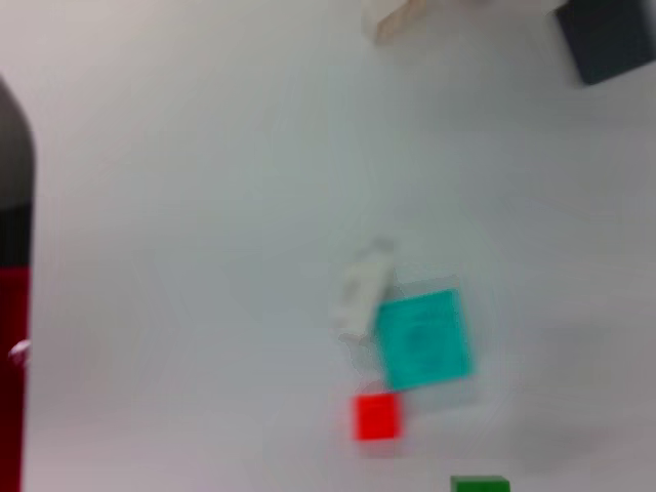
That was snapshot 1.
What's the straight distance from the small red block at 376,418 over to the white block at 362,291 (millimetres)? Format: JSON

{"result_mm": 47}

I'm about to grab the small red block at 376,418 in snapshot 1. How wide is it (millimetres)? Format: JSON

{"result_mm": 18}

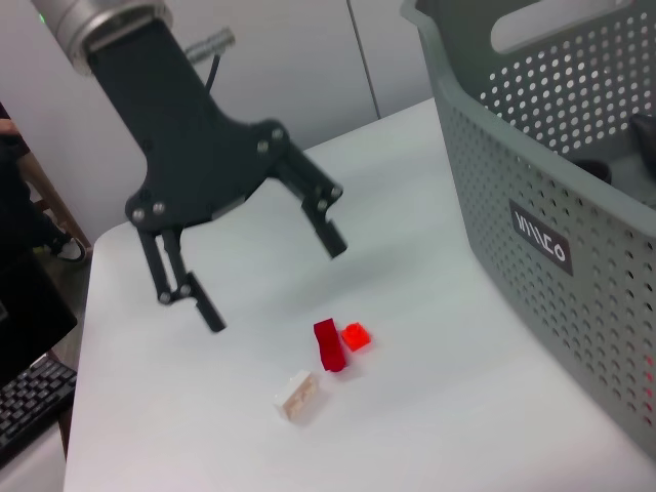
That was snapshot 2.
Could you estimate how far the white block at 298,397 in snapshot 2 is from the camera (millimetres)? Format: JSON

{"result_mm": 406}

